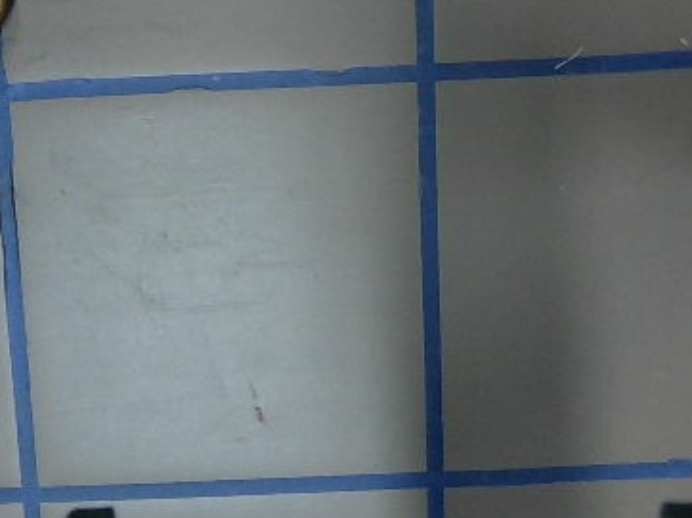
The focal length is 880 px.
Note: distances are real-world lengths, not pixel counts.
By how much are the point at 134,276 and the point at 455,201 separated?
0.190 metres

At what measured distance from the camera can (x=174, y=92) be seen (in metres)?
0.492

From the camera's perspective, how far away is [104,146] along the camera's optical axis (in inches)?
19.54

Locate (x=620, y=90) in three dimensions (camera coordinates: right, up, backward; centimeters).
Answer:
(15.4, 9.5, -49.9)

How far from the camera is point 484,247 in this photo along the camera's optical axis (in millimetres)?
513

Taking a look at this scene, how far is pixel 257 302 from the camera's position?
51.5cm

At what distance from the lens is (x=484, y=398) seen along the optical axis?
529 millimetres

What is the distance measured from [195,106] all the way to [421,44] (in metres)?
0.132

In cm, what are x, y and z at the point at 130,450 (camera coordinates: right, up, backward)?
(-12.8, -11.3, -52.9)

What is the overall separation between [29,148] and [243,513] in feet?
0.817

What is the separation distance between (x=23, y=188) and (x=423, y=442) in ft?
0.905

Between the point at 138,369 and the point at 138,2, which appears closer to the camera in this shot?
the point at 138,2

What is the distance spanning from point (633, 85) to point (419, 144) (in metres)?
0.124

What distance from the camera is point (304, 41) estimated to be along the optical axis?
19.24 inches

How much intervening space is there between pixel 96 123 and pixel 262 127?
9.5 centimetres

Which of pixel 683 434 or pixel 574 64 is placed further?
pixel 683 434

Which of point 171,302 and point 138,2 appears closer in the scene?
point 138,2

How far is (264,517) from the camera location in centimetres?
53.8

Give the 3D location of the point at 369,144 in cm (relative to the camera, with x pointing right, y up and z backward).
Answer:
(1.3, 6.5, -50.0)

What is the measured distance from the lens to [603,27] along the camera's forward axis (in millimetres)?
492

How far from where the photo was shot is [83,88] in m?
0.490
